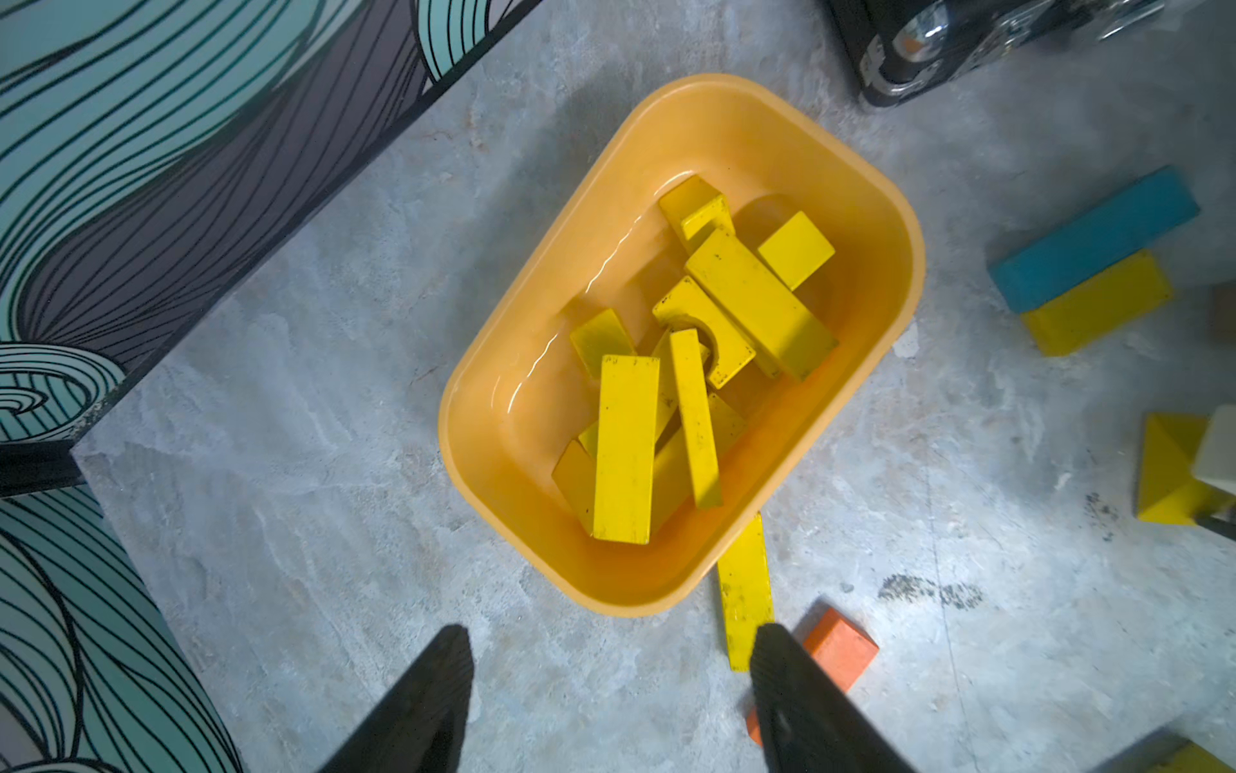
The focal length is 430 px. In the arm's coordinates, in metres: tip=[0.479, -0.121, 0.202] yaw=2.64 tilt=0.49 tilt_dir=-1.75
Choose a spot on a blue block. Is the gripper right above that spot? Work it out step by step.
Blue block: pixel (1036, 275)
Spot straight below the gripper: (652, 495)
Error right in the picture ≈ 0.207 m
Error up in the picture ≈ 0.109 m
Picture right, in the arm's axes = (cos(yaw), sin(yaw)) = (cos(2.64), sin(2.64)) = (-0.877, 0.481)
Picture up, in the arm's axes = (-sin(yaw), cos(yaw)) = (-0.481, -0.877)
Move = error right × picture right + error up × picture up = 0.207 × (-0.877, 0.481) + 0.109 × (-0.481, -0.877) = (-0.234, 0.004) m
New position = tip + move = (0.479, -0.121) + (-0.234, 0.004) = (0.245, -0.117) m
Length of the move = √((-0.234)² + 0.004²) = 0.234 m
Lined up (within 0.02 m)? 0.234 ≥ 0.02, so no
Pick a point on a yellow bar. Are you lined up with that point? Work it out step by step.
Yellow bar: pixel (684, 342)
Spot straight below the gripper: (652, 495)
Error right in the picture ≈ 0.016 m
Error up in the picture ≈ 0.074 m
Picture right, in the arm's axes = (cos(yaw), sin(yaw)) = (cos(2.64), sin(2.64)) = (-0.877, 0.481)
Picture up, in the arm's axes = (-sin(yaw), cos(yaw)) = (-0.481, -0.877)
Move = error right × picture right + error up × picture up = 0.016 × (-0.877, 0.481) + 0.074 × (-0.481, -0.877) = (-0.050, -0.057) m
New position = tip + move = (0.479, -0.121) + (-0.050, -0.057) = (0.429, -0.178) m
Length of the move = √((-0.050)² + (-0.057)²) = 0.076 m
Lined up (within 0.02 m)? 0.076 ≥ 0.02, so no
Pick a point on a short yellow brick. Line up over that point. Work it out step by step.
Short yellow brick: pixel (795, 250)
Spot straight below the gripper: (652, 495)
Error right in the picture ≈ 0.078 m
Error up in the picture ≈ 0.122 m
Picture right, in the arm's axes = (cos(yaw), sin(yaw)) = (cos(2.64), sin(2.64)) = (-0.877, 0.481)
Picture up, in the arm's axes = (-sin(yaw), cos(yaw)) = (-0.481, -0.877)
Move = error right × picture right + error up × picture up = 0.078 × (-0.877, 0.481) + 0.122 × (-0.481, -0.877) = (-0.127, -0.069) m
New position = tip + move = (0.479, -0.121) + (-0.127, -0.069) = (0.352, -0.190) m
Length of the move = √((-0.127)² + (-0.069)²) = 0.145 m
Lined up before the move (within 0.02 m)? 0.145 ≥ 0.02, so no
